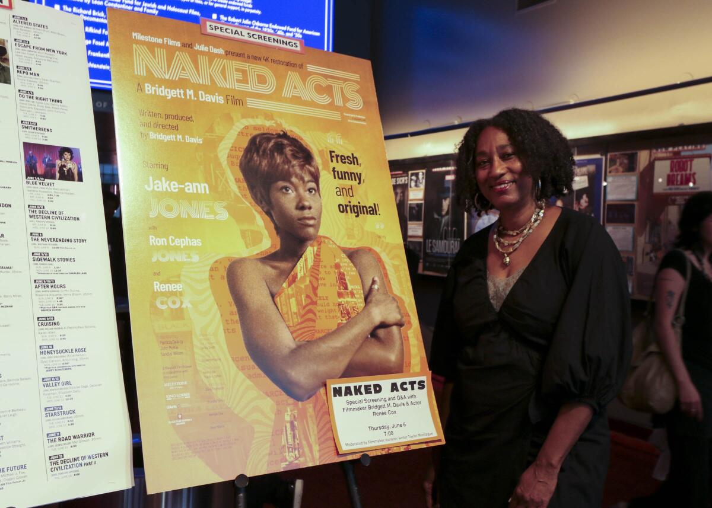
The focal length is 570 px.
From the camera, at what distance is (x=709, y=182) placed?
346cm

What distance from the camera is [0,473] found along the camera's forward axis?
957mm

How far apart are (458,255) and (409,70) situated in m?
4.67

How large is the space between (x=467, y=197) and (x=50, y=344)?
1196mm

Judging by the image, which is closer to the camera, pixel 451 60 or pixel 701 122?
pixel 701 122

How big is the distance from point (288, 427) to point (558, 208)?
93cm

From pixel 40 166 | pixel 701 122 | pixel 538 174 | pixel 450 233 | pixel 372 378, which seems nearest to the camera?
pixel 40 166

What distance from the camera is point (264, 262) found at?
1.25m

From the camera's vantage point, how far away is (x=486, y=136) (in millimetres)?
1573

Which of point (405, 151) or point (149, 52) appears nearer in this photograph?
point (149, 52)

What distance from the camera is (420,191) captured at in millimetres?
5508

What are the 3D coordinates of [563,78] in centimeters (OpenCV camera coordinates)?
(159, -134, 437)

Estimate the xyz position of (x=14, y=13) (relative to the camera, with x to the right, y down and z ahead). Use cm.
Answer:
(-66, -46, 110)

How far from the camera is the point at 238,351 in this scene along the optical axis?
1.17 m

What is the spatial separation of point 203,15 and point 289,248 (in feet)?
4.53

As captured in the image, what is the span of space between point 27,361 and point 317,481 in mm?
2897

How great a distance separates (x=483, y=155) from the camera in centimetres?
157

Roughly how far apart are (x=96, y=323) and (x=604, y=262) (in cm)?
113

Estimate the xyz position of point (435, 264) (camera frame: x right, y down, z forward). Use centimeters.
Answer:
(75, 10, 539)

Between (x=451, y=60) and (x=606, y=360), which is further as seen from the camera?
(x=451, y=60)

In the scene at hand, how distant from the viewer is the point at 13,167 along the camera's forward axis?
1.05 meters

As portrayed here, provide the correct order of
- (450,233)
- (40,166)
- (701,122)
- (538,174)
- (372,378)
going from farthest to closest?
1. (450,233)
2. (701,122)
3. (538,174)
4. (372,378)
5. (40,166)

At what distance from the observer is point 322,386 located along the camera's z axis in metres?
1.23
